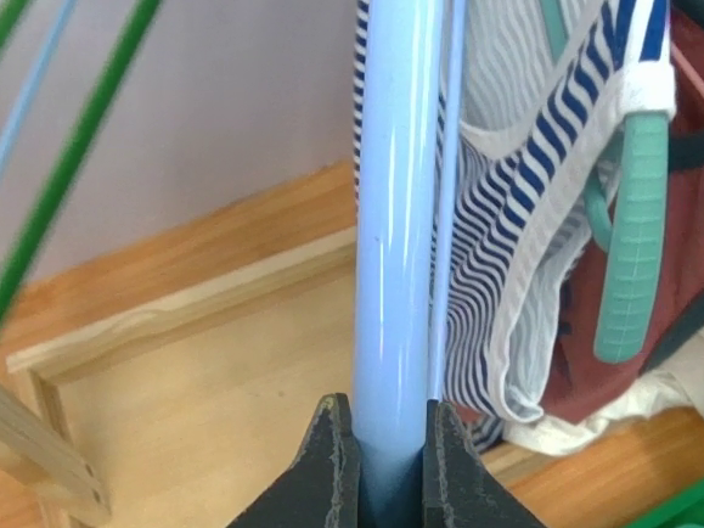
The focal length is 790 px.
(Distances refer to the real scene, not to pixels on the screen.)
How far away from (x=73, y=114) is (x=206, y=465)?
0.920ft

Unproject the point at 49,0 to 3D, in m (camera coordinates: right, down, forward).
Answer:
(-0.189, -0.165, 0.519)

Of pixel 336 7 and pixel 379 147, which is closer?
pixel 379 147

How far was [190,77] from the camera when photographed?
24.16 inches

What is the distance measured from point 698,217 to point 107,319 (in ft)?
1.51

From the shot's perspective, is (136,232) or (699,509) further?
(136,232)

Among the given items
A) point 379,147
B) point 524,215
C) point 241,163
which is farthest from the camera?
point 241,163

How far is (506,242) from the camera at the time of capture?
29.4 centimetres

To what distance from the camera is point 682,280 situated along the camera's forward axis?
0.36 meters

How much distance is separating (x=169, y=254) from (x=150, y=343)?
9.7 centimetres

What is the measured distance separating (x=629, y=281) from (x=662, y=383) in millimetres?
383

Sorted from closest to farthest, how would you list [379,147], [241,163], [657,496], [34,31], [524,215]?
[379,147] → [524,215] → [34,31] → [657,496] → [241,163]

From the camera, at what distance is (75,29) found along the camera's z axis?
54.3 cm

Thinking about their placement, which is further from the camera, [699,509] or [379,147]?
[699,509]

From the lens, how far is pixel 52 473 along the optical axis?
507 mm

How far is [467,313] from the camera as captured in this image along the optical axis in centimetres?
35.2

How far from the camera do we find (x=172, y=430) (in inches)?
24.90

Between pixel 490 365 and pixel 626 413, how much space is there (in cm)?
27.0

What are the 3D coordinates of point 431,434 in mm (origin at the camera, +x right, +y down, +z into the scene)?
(12, 26, 118)

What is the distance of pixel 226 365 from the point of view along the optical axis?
0.66 m

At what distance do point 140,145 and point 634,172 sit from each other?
1.659ft

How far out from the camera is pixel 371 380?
0.12 m

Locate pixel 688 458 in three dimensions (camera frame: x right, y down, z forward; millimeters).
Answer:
(270, 155, 605)
